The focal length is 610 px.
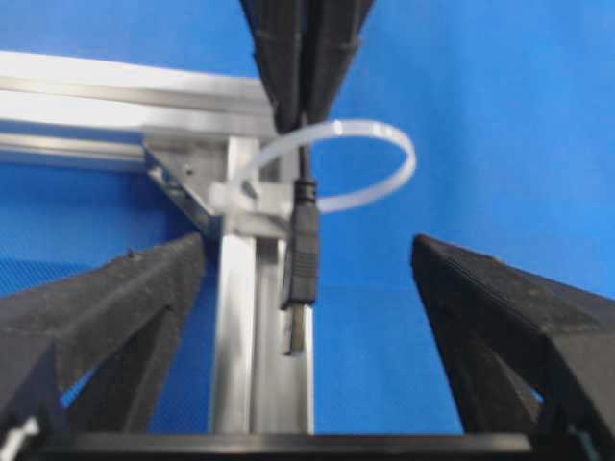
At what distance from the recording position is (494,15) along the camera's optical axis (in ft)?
1.035

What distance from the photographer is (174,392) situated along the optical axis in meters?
0.198

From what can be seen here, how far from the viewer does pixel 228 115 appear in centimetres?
22.2

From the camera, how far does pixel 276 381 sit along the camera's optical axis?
0.598ft

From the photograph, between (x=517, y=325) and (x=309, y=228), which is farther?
(x=309, y=228)

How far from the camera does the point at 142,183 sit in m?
0.234

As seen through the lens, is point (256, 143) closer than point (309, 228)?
No

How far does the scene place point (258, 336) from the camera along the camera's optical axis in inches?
7.48

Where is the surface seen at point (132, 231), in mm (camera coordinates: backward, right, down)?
(-223, -60, 2)

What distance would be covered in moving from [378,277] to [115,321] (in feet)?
0.473

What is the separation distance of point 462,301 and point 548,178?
0.571 ft

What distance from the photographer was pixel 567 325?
3.42 inches

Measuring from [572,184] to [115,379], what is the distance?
222 mm

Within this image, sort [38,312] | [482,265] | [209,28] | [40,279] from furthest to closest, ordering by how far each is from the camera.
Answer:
[209,28]
[40,279]
[482,265]
[38,312]

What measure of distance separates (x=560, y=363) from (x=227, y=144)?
160mm

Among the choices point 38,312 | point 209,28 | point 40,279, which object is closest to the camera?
point 38,312

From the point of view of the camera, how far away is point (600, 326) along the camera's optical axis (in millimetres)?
86

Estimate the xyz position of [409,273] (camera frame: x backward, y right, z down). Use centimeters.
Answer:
(-23.4, 4.3, 1.8)

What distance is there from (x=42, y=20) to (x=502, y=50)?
215 millimetres

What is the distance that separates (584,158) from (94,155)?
0.213 m

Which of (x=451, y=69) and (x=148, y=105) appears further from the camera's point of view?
(x=451, y=69)

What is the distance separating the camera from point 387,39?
0.293 m

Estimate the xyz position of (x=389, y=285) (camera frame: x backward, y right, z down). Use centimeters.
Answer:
(-22.9, 3.5, 2.2)
